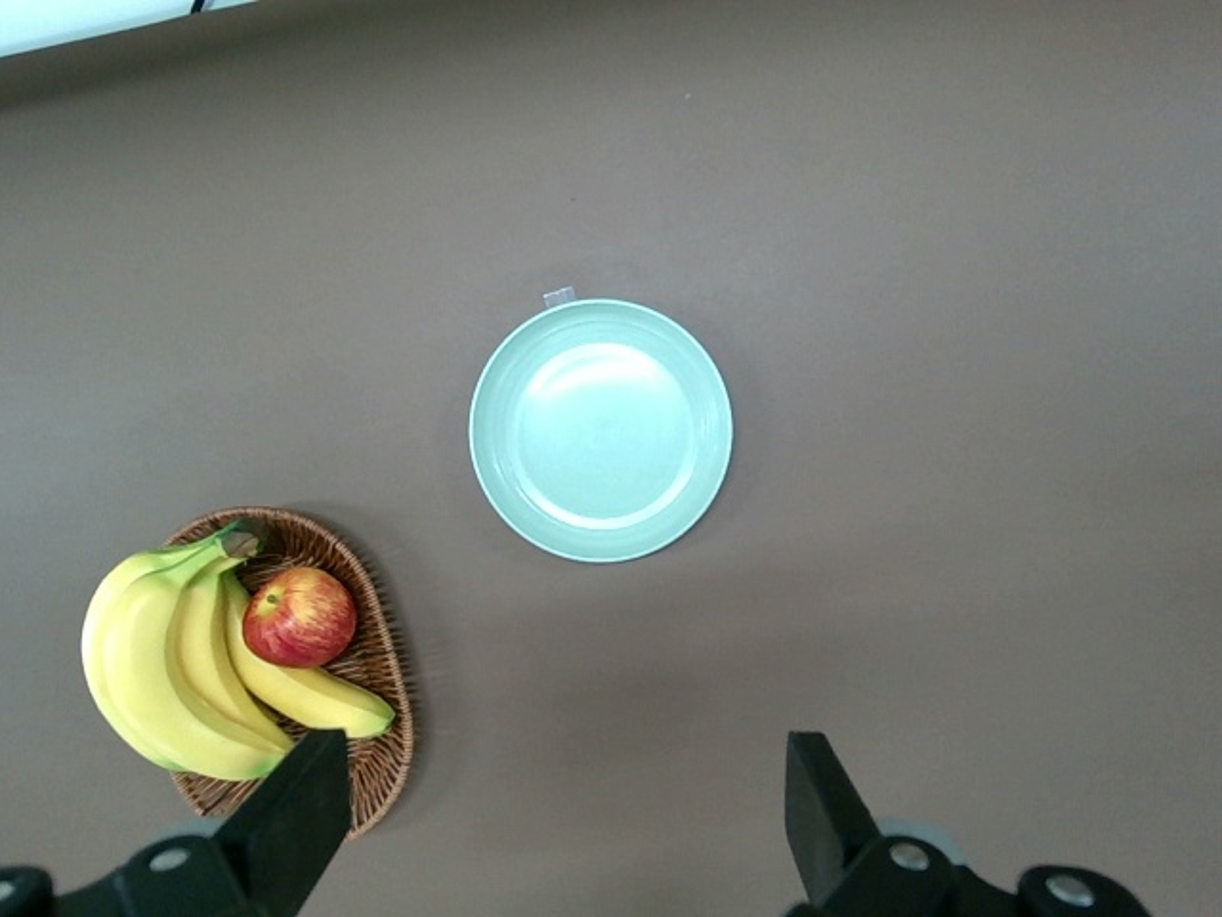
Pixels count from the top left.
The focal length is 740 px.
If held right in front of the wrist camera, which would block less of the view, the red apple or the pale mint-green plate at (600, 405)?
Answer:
the red apple
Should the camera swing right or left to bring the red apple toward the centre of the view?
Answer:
left
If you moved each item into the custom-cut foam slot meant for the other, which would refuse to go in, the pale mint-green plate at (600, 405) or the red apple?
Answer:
the pale mint-green plate
